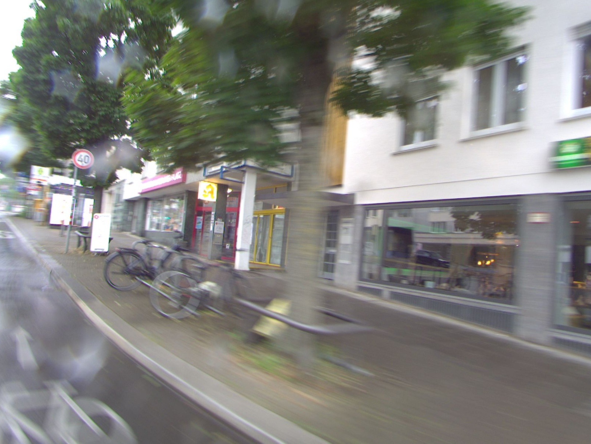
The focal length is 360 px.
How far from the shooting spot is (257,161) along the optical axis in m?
4.33

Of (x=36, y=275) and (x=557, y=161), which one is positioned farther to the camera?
(x=36, y=275)

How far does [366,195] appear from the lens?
1059 centimetres

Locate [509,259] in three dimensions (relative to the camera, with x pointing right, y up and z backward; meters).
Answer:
(10.17, -1.71, -17.31)

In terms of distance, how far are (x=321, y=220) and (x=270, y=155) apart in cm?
101

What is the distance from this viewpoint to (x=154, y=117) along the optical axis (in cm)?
595

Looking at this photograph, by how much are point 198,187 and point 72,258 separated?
7309 mm

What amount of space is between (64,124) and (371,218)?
1119 centimetres

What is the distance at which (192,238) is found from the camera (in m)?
18.5

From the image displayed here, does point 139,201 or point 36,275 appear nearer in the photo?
point 36,275

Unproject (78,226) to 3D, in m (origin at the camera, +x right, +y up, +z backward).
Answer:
(-11.49, -0.23, -19.34)

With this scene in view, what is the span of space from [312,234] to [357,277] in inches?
263

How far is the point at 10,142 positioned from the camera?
29.6 meters

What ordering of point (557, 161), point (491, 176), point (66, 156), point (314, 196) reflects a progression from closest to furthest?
point (314, 196) < point (557, 161) < point (491, 176) < point (66, 156)

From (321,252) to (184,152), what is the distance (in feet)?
11.2

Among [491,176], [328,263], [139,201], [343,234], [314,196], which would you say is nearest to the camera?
[314,196]

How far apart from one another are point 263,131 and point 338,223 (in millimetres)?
7718

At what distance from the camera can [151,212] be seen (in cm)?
2336

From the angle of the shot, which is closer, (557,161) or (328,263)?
(557,161)

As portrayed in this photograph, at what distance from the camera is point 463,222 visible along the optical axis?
1269cm

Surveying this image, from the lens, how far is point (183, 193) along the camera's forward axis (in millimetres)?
18943

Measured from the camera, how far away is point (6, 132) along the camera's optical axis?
92.9 feet

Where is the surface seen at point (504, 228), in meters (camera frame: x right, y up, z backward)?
(6.31, -0.18, -10.98)
